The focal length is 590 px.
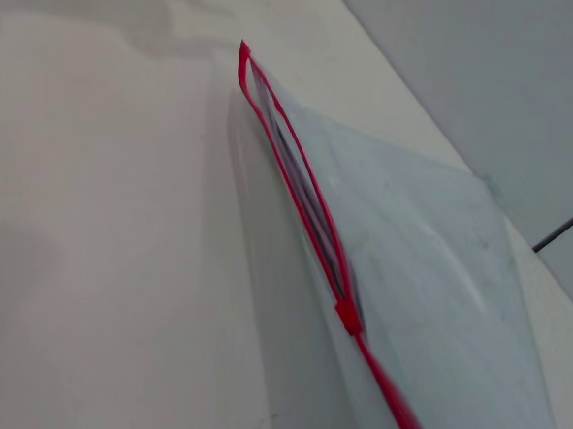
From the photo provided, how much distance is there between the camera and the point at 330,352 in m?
0.300

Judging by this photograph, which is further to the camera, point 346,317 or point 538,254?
point 538,254

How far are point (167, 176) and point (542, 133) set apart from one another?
256 millimetres

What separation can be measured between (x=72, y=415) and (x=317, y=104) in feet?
0.883

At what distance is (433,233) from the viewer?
0.389 m

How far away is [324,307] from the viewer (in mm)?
316

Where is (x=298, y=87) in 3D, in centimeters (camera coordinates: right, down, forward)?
(0.8, -9.2, 42.6)

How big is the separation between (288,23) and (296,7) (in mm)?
29

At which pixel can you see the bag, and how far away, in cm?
[426,270], 36.4 cm

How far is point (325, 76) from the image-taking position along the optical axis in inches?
17.66

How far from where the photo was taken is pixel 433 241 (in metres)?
0.384

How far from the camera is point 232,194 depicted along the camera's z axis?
13.34 inches

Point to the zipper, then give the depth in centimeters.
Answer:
(295, 164), 36.8 centimeters

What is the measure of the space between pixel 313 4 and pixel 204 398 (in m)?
0.364

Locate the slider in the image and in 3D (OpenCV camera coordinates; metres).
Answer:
(348, 317), at (0.033, 0.055, 0.314)

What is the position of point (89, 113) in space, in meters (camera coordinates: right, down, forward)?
(-0.110, -0.057, 0.331)

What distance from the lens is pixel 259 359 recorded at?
0.282 meters

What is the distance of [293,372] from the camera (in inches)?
11.21

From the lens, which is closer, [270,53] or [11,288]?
[11,288]

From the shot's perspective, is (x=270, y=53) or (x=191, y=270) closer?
(x=191, y=270)
